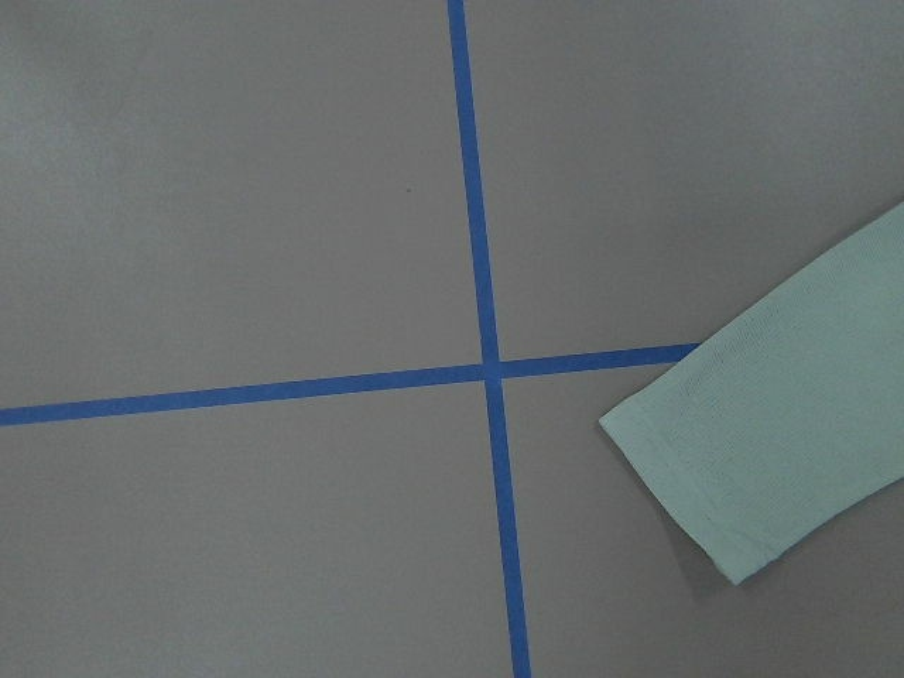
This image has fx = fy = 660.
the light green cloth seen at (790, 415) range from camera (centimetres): 38.3
